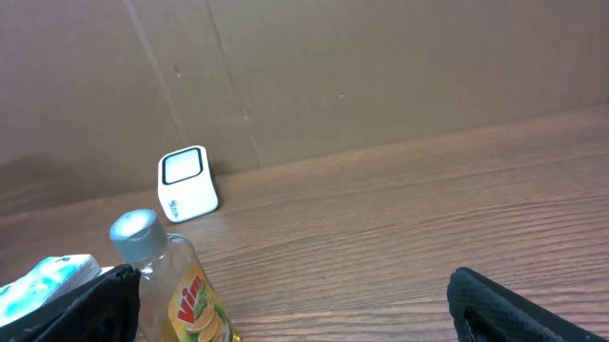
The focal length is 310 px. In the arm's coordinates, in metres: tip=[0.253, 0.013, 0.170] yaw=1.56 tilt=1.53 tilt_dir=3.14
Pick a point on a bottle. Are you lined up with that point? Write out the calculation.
Bottle: at (183, 313)
Going straight down, the gripper lands: below the picture
Gap right in the picture ≈ -0.111 m
Gap up in the picture ≈ 0.082 m
Picture right, in the arm's axes = (cos(yaw), sin(yaw)) = (cos(1.56), sin(1.56)) = (0.011, 1.000)
Picture up, in the arm's axes = (-sin(yaw), cos(yaw)) = (-1.000, 0.011)
Move = gap right × picture right + gap up × picture up = -0.111 × (0.011, 1.000) + 0.082 × (-1.000, 0.011) = (-0.083, -0.110) m
New position = tip + move = (0.253, 0.013) + (-0.083, -0.110) = (0.170, -0.097) m
Distance to move = √((-0.083)² + (-0.110)²) = 0.138 m
Lined up (within 0.02 m)? 0.138 ≥ 0.02, so no
